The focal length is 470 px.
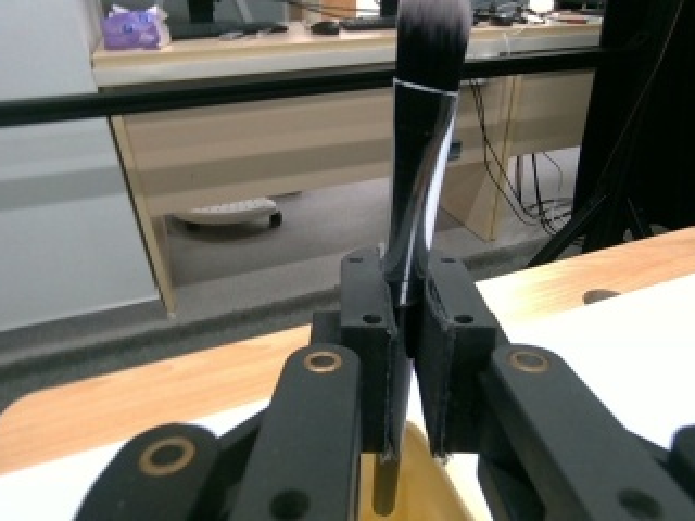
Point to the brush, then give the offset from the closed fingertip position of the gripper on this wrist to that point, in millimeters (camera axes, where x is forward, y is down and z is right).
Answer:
(422, 163), offset (-29, -24, 2)

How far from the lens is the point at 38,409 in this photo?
1.203 feet

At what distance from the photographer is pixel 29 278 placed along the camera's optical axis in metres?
1.24

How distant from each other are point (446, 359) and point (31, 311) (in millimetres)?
1508

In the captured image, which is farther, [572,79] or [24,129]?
[572,79]

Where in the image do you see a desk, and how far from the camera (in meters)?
(324, 120), 1.369 meters

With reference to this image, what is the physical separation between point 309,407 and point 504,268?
5.608 ft

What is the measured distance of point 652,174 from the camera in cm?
141.5

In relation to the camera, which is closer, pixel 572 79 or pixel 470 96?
pixel 470 96

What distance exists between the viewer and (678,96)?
1.30 metres

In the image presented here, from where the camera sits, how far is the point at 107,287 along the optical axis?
1335 mm

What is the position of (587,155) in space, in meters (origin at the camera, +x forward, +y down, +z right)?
(1.452, -0.328, 0.747)

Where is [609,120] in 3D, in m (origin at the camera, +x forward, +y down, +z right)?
(1.363, -0.410, 0.765)

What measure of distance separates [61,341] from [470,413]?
1.53 metres

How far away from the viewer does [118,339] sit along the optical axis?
1.35m

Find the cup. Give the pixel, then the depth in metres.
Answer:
(415,483), 0.210 metres

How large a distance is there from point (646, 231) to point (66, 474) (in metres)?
1.63

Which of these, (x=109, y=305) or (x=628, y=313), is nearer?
(x=628, y=313)

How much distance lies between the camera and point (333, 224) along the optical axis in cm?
195.2

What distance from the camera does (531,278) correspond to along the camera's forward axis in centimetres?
51.1
